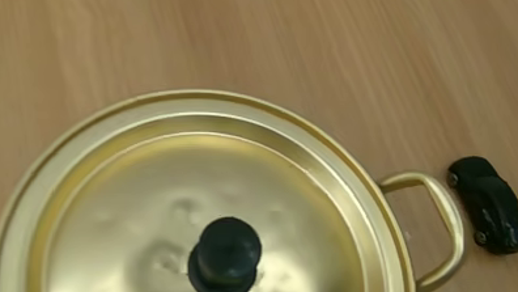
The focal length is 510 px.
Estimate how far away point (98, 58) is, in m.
0.324
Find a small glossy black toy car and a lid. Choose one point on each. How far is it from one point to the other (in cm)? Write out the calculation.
Small glossy black toy car: at (489, 200), depth ≈ 31.2 cm
Lid: at (106, 220), depth ≈ 20.6 cm
Gap in the image plane ≈ 21.0 cm
Depth gap = 31.2 - 20.6 = 10.6 cm
Straight-line distance = √(gap in the image plane² + depth gap²) = √(21.0² + 10.6²) = 23.5 cm
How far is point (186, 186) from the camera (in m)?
0.219
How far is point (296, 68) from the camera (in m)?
0.353
